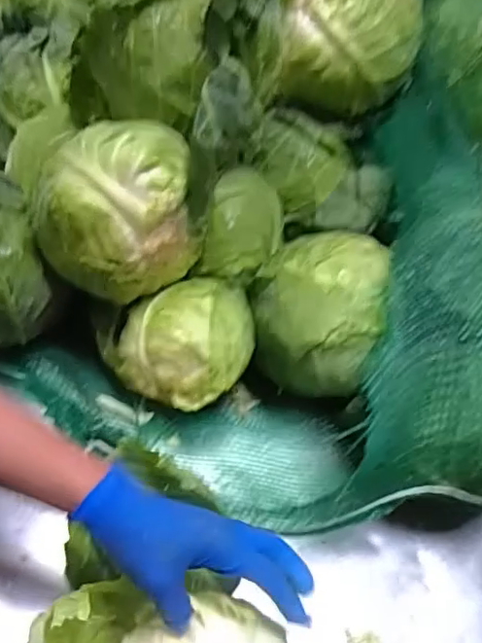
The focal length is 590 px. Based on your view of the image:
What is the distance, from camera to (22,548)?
0.53 m

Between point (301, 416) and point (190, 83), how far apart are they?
33.4 centimetres

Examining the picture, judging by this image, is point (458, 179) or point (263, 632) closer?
point (263, 632)

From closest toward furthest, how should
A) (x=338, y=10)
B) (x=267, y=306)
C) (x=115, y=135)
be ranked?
(x=115, y=135), (x=267, y=306), (x=338, y=10)

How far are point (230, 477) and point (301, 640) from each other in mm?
165

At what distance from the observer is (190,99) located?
0.57 m

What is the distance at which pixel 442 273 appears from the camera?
1.813 ft

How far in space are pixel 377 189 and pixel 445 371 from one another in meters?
0.24

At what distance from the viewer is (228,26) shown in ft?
1.74

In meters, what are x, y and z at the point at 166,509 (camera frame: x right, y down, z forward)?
(-0.049, 0.125, 0.377)

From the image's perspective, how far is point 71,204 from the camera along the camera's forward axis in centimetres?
51.1

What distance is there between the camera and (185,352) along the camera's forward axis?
1.787 feet

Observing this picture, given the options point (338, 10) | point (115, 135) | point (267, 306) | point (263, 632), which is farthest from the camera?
point (338, 10)

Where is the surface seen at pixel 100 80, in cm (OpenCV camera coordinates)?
(-13.6, -22.3, 60.0)

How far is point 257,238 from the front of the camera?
25.29 inches

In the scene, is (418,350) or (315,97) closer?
(418,350)

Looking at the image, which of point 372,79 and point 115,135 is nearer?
point 115,135

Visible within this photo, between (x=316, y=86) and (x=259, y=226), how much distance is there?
16.1 centimetres

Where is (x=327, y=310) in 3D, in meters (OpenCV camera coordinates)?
(0.076, -0.006, 0.558)

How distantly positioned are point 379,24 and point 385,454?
418mm

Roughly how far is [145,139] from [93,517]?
31.2 centimetres

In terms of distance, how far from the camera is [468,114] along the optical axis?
63.9cm

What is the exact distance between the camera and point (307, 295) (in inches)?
22.11
